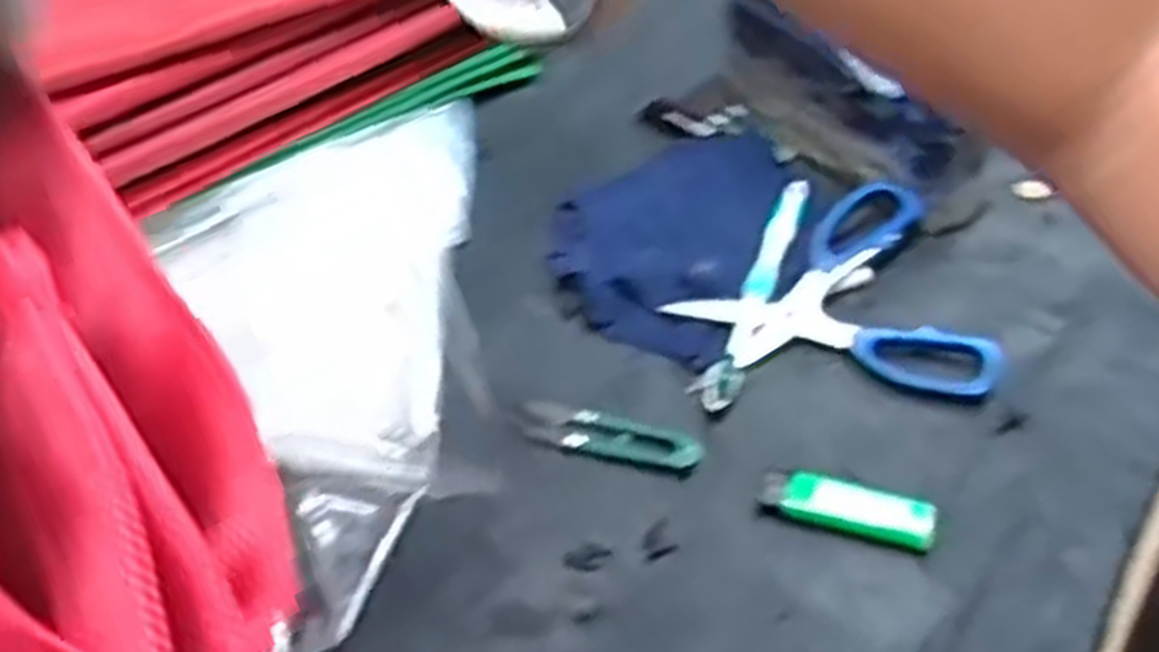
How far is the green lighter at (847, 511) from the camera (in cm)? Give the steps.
Opposite edges: (762, 485), (937, 529)
True span ≈ 8.6 cm
Span in pixels = sqrt((937 - 762)^2 + (529 - 485)^2) = 180 px
Focal length ≈ 1140 px
Depth = focal length * true span / span in pixels = 1140 * 8.6 / 180 = 54.5 cm
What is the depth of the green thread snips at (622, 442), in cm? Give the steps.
Opposite edges: (521, 418), (703, 456)
True span ≈ 9.4 cm
Span in pixels = sqrt((703 - 521)^2 + (456 - 418)^2) = 186 px
Depth = focal length * true span / span in pixels = 1140 * 9.4 / 186 = 57.6 cm
